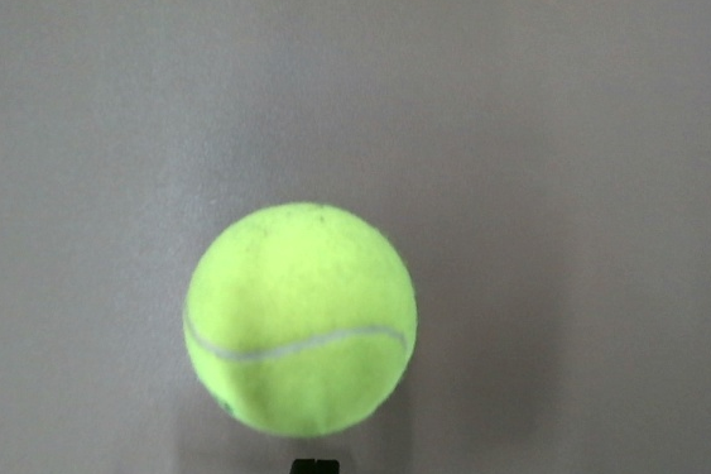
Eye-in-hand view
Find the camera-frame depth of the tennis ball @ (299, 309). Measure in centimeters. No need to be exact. Roughly 14 cm.
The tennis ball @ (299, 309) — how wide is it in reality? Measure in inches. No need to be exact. Just about 3 in.
